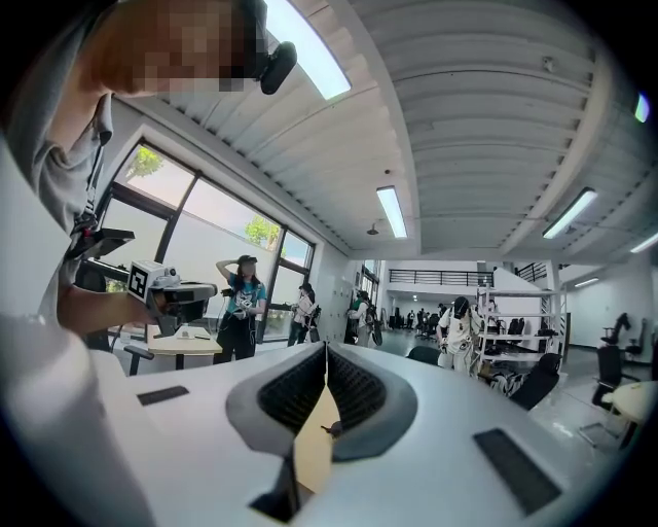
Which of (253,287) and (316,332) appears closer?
(253,287)

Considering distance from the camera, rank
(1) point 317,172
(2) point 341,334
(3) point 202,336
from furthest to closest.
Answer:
(2) point 341,334 > (1) point 317,172 > (3) point 202,336

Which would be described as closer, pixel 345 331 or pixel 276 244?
pixel 276 244

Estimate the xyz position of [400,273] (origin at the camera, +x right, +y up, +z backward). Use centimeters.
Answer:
(237.6, -24.2, -487.6)

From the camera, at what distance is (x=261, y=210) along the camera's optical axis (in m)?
2.37

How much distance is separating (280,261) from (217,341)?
166.9cm

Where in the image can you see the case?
(330,429)

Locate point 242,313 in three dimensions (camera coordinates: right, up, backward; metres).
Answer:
(-0.907, -0.497, -1.468)

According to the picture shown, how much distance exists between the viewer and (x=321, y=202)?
2.44m

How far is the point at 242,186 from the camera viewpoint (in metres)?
1.78

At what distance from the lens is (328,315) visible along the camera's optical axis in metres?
2.85

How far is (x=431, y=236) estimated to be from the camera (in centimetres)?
273.1

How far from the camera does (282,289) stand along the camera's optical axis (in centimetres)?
285.6

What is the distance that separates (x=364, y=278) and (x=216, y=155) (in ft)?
13.98

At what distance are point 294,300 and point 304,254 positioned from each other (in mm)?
998

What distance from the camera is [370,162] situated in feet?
4.97

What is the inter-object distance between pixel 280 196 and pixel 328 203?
77.3 cm

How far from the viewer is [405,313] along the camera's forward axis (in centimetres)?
497.2
